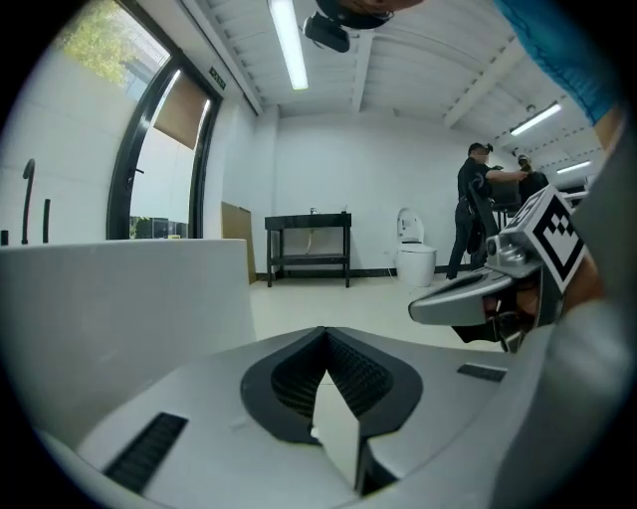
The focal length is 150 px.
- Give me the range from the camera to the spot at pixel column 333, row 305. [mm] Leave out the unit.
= 1229
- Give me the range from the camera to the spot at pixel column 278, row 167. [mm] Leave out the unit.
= 2076
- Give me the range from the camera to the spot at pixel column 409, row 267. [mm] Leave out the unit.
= 1633
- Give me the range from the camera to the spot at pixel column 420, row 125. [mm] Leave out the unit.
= 1865
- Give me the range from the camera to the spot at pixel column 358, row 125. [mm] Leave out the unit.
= 1947
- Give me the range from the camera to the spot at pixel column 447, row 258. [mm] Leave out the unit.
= 2029
